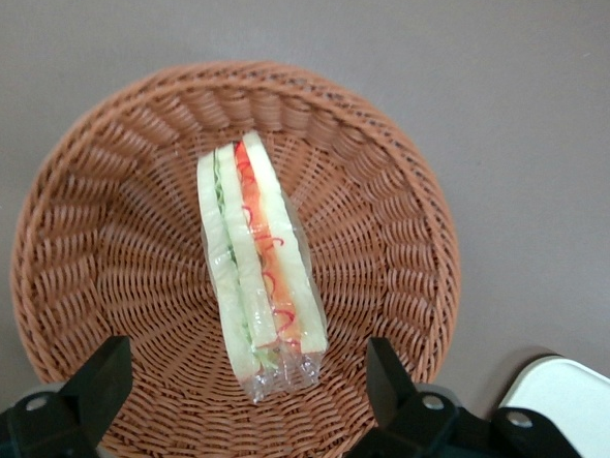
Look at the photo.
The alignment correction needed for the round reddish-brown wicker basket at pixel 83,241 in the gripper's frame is 13.0 centimeters left and 1.3 centimeters up.
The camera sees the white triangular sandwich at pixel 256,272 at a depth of 20.8 centimeters.
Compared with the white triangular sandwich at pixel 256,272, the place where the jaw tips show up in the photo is lower.
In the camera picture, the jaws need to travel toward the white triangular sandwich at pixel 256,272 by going up.
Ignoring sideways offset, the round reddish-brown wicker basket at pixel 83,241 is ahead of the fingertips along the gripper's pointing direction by 12.8 centimeters.
